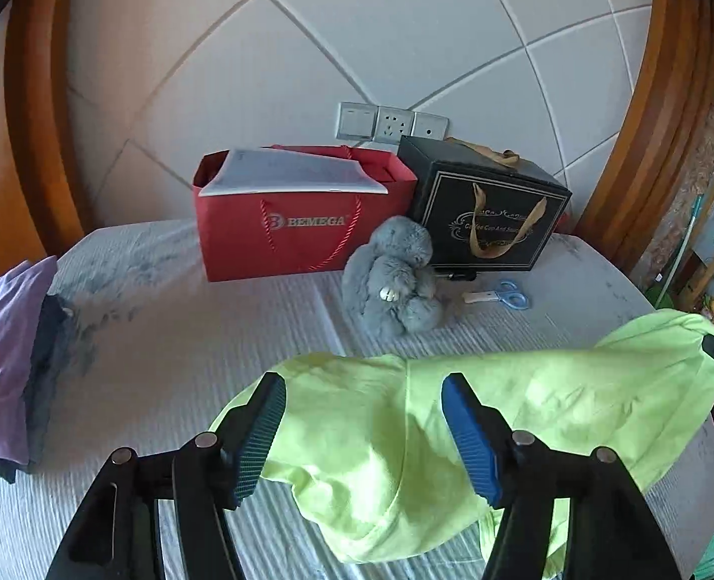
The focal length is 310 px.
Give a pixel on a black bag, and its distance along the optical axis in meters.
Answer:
(490, 214), 0.376 meters

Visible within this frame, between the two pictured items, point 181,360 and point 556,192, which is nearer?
point 181,360

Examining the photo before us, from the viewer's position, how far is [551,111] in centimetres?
63.9

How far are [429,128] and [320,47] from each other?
320 mm

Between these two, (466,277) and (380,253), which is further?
(466,277)

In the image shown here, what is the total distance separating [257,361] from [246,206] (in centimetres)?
16.0

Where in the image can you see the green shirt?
(540, 410)

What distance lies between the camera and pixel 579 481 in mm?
53

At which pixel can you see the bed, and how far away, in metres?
[190, 360], 0.276 metres

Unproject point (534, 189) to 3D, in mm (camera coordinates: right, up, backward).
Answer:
(243, 140, -358)

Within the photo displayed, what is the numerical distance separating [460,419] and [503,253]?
1.316ft

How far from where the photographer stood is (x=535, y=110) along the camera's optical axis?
2.095 feet

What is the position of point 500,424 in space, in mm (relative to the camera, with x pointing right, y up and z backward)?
(42, -39, -78)

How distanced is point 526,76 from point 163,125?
89.4 cm

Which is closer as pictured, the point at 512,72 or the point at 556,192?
the point at 556,192

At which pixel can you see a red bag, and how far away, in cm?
(285,229), 33.7 cm

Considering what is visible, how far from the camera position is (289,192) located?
0.310 m

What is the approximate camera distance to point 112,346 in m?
0.261

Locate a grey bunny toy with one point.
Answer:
[395, 284]

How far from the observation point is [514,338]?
365 millimetres

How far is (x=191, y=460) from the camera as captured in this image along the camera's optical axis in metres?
0.061

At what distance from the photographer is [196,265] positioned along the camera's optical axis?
0.359 metres
